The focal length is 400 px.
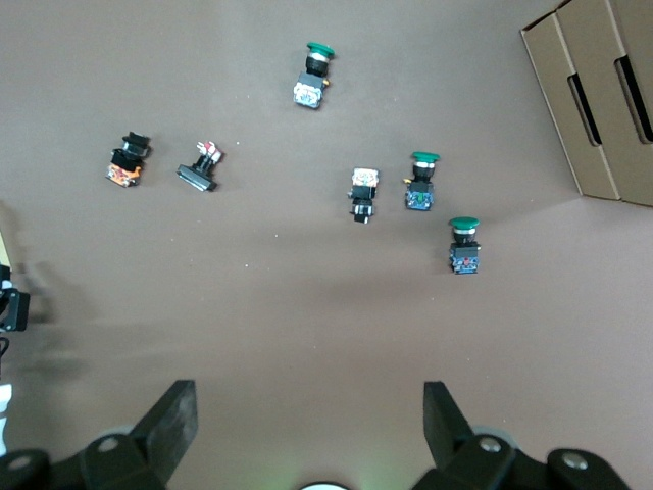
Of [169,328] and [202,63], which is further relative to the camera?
[169,328]

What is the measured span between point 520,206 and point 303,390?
0.447 meters

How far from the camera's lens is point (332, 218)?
0.588 m

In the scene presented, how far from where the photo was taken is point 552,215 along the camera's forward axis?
0.568m

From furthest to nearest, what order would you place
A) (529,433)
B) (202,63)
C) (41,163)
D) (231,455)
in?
1. (231,455)
2. (529,433)
3. (41,163)
4. (202,63)

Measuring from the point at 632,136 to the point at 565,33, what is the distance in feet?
0.445

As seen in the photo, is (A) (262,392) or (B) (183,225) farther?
(A) (262,392)

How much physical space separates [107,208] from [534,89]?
64.3cm

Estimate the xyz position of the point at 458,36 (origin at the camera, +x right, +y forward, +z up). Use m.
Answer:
(0.172, 0.521, 0.280)

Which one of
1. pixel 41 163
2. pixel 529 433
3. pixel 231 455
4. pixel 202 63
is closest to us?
pixel 202 63

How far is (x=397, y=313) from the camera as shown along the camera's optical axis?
61.7 cm

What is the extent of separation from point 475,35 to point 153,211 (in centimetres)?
52.3

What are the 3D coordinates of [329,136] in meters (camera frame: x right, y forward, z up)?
(0.000, 0.561, 0.157)

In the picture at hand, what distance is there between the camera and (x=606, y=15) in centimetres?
36.9

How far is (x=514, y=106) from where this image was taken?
0.537 m

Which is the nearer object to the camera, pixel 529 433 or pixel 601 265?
pixel 601 265

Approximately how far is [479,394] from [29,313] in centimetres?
76.1

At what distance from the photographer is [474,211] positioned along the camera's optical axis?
573mm

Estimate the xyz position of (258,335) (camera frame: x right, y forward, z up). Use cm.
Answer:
(-11.5, 64.1, -14.4)

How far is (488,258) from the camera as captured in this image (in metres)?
0.588

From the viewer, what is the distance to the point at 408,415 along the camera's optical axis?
658 millimetres

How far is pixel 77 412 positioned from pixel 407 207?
2.222ft

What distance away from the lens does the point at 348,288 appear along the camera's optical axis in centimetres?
61.2
